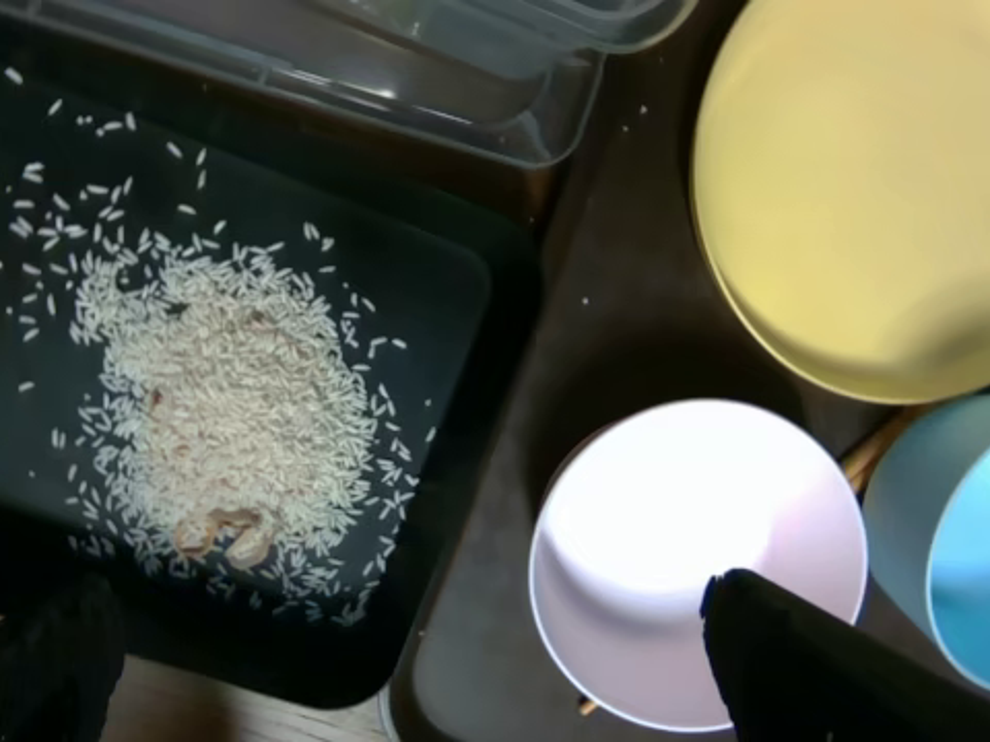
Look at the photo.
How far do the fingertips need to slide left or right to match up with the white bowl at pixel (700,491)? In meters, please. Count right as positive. +0.121
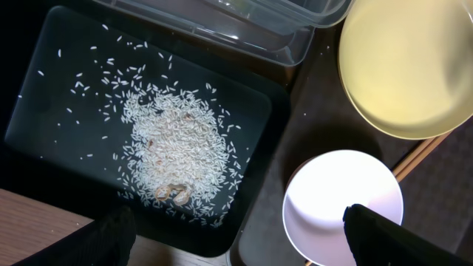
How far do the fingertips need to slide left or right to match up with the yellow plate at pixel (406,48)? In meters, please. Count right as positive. +0.192
